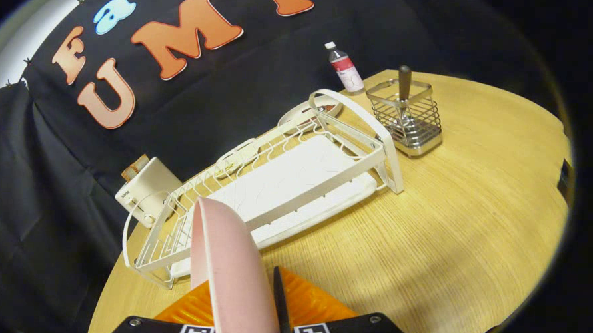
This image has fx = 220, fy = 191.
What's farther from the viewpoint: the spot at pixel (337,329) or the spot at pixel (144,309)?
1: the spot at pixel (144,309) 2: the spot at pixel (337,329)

1

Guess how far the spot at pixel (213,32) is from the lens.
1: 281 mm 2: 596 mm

2

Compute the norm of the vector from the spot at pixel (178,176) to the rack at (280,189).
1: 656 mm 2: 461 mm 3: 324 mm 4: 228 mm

1

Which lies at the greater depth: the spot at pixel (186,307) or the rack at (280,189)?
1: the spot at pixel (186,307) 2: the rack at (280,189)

2

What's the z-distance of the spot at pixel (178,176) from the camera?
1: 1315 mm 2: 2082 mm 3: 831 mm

3

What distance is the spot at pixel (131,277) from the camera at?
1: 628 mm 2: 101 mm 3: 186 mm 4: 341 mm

4

